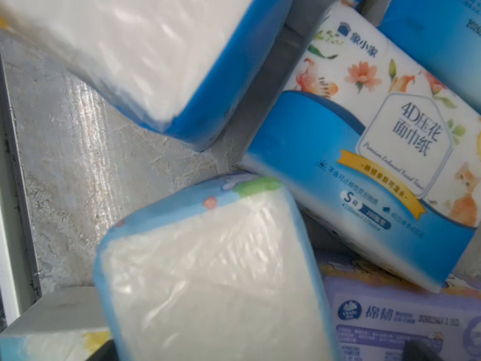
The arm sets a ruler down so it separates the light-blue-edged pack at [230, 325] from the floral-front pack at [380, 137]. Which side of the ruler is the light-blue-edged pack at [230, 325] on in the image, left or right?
Left.
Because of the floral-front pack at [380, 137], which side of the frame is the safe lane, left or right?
Left.
